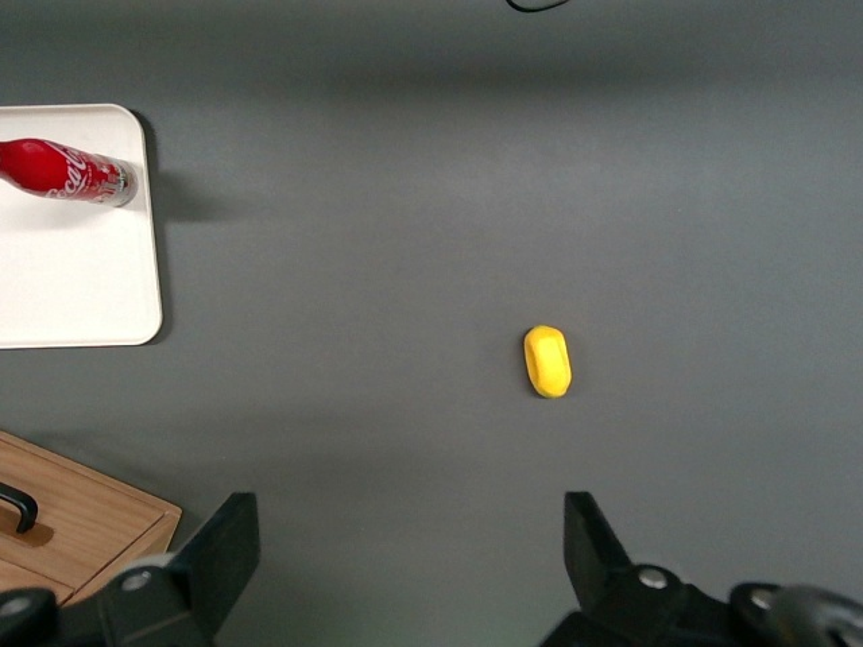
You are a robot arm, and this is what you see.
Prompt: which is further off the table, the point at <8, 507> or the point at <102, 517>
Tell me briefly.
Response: It's the point at <8, 507>.

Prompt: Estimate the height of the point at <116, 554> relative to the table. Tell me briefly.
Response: Its height is 4.3 inches.

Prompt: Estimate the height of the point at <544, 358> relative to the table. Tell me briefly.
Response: Its height is 1.8 inches.

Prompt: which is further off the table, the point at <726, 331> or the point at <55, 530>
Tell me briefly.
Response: The point at <55, 530> is higher.

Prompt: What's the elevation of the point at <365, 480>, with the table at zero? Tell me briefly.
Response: It's 0.0 inches up.

